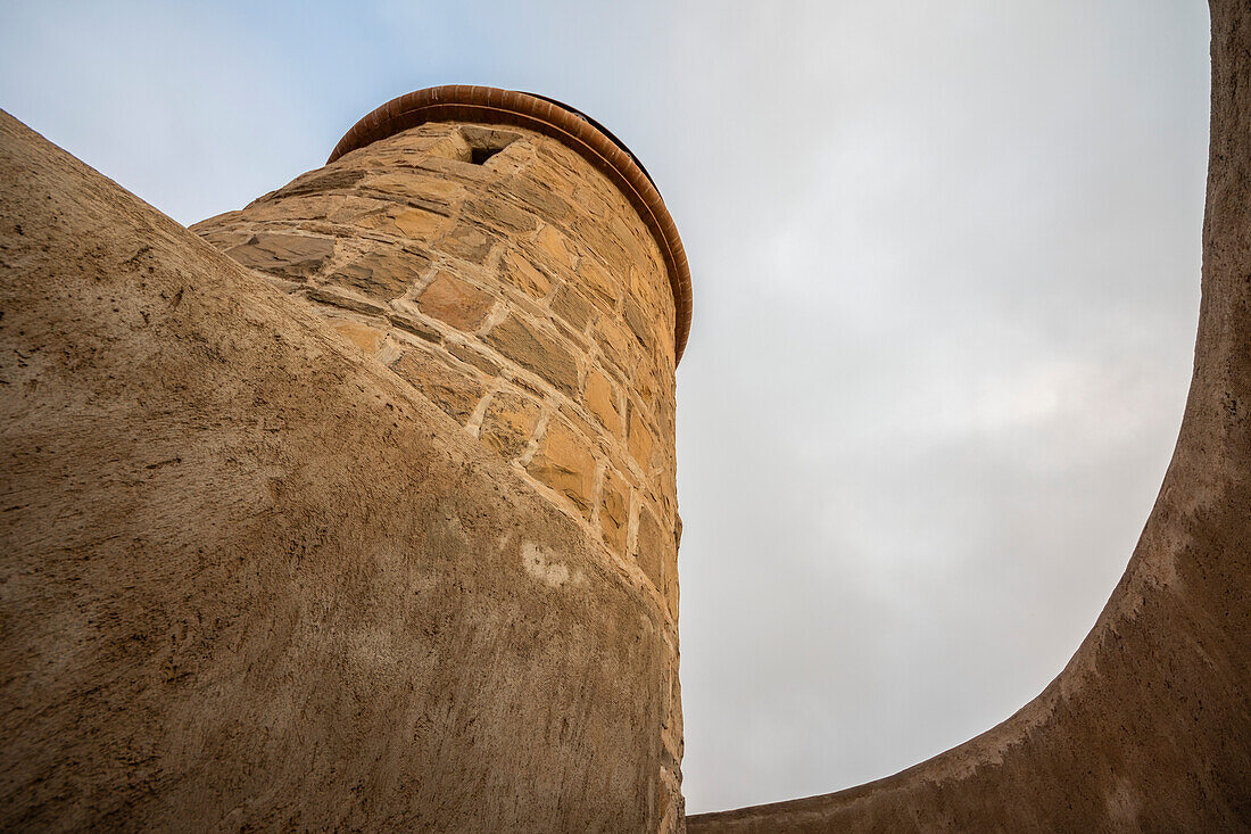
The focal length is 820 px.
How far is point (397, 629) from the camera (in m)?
2.306
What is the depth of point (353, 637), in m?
2.215
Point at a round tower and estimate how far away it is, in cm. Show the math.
Pixel: (508, 312)
Edge pixels: (373, 112), (678, 823)
Size in the image = sqrt((678 - 373)**2 + (823 - 112)**2) = 774 px
Real size ~ 386.4 cm
Depth = focal length * real size / size in the image = 820 * 386.4 / 774 = 409.4 cm
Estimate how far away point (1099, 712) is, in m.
4.472
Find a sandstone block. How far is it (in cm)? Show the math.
Pixel: (284, 254)
Edge pixels: (226, 253), (333, 253)
Size in the image = 333 - 226 = 107 px
Real size ~ 45.9 cm
Depth = focal length * real size / size in the image = 820 * 45.9 / 107 = 351.8 cm
